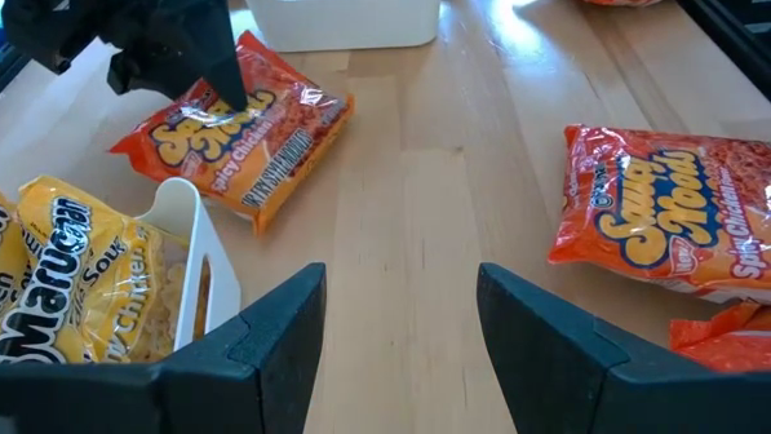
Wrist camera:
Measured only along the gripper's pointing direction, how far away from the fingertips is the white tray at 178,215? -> That'd be 11.6 centimeters.
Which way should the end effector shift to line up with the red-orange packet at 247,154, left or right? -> Easy: left.
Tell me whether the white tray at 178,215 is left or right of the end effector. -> Left, that's it.
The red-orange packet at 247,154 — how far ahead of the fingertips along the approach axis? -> About 18.1 centimeters along the axis.
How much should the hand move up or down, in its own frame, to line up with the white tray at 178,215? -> Go 2.7 centimeters down.
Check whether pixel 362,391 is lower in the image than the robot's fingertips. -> Yes.
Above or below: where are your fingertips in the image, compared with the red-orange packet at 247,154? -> In the image, the fingertips are below the red-orange packet at 247,154.
